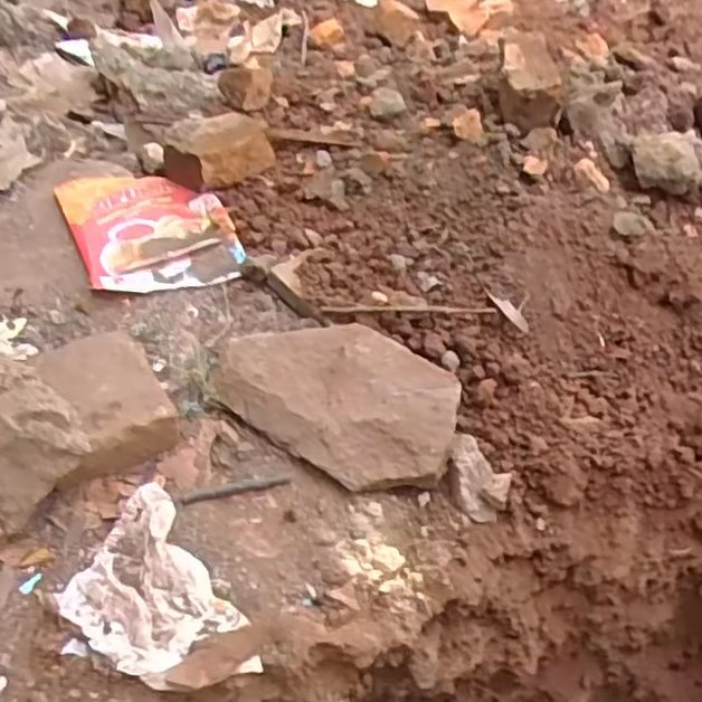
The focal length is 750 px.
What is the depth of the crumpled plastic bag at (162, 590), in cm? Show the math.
Opposite edges: (139, 486), (230, 631)
Physical span ≈ 12.9 cm
Span in pixels = √((230 − 139)² + (631 − 486)²) = 171 px
Distance from the camera = focal length × physical span / span in pixels = 750 × 12.9 / 171 = 56.6 cm
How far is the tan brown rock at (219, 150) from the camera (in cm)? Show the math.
Opposite edges: (165, 145), (271, 145)
Physical span ≈ 12.4 cm
Span in pixels = 271 − 165 = 106 px
Distance from the camera = focal length × physical span / span in pixels = 750 × 12.4 / 106 = 87.7 cm
